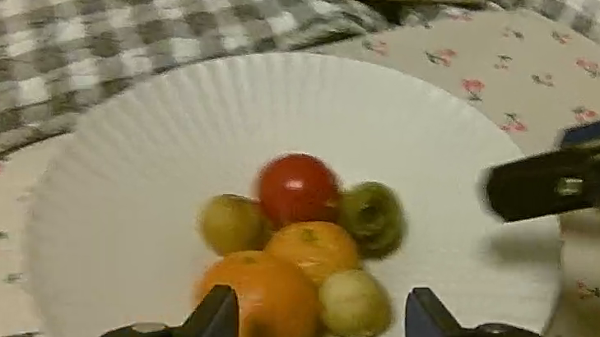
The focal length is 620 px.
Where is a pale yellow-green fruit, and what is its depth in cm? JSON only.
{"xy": [353, 302], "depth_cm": 20.5}
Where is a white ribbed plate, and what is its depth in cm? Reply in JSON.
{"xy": [115, 251], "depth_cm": 23.1}
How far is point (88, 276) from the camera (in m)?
0.214
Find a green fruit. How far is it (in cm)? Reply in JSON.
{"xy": [371, 214], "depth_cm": 24.1}
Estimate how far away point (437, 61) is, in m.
0.360
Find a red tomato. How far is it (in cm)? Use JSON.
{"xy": [294, 187], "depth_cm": 25.0}
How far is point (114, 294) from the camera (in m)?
0.214
